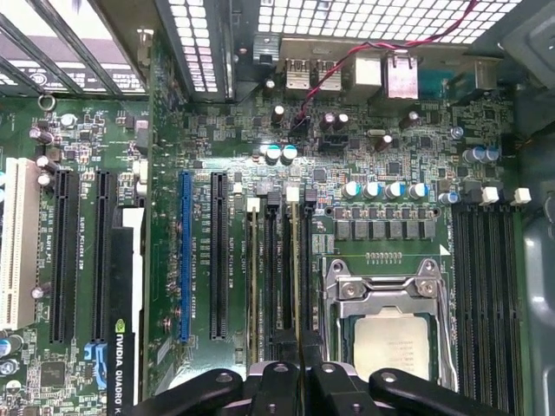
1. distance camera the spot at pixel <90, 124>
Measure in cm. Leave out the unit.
19.1
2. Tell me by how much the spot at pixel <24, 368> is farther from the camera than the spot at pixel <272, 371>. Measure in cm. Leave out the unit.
6.4
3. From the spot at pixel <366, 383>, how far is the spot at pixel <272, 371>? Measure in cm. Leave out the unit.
3.1
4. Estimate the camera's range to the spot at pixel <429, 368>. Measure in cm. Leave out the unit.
19.3
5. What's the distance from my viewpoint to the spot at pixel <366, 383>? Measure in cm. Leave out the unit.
11.0
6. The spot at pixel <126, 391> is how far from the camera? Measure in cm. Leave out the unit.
11.7
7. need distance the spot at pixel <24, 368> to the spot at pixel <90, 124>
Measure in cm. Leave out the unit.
13.5
